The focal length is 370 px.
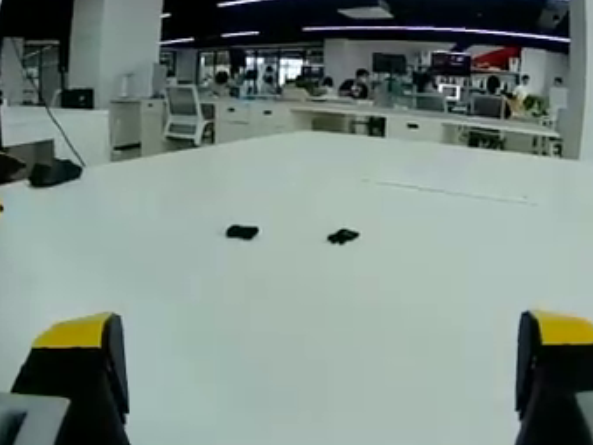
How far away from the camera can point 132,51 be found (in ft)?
14.446

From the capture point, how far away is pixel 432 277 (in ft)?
0.966

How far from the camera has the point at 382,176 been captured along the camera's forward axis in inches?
25.21

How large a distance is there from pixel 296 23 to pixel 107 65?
271.3 cm

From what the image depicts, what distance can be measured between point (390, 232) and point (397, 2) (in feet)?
17.148

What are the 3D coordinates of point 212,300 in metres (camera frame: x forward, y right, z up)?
(0.263, -0.061, -0.058)

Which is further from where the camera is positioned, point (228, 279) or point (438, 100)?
point (438, 100)

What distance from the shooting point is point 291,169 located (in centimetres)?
67.2

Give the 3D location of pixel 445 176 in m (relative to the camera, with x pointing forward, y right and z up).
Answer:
(0.640, 0.275, 0.081)

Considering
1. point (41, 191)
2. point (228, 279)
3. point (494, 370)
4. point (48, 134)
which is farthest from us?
point (48, 134)

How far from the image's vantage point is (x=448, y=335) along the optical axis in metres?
0.220

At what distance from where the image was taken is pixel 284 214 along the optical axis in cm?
44.2

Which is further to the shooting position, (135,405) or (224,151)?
(224,151)

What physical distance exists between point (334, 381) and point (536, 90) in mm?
5491

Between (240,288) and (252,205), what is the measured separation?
0.658 ft

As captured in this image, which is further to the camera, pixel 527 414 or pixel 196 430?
pixel 196 430

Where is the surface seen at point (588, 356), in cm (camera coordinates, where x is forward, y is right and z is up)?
(6.9, 7.3, -3.9)

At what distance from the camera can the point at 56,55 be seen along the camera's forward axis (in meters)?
4.190

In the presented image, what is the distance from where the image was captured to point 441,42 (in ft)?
14.507

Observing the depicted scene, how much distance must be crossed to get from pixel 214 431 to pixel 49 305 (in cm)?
16.3

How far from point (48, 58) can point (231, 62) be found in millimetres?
2876

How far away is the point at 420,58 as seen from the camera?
4.527m

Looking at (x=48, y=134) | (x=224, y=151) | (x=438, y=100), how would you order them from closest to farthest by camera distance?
(x=224, y=151) → (x=48, y=134) → (x=438, y=100)
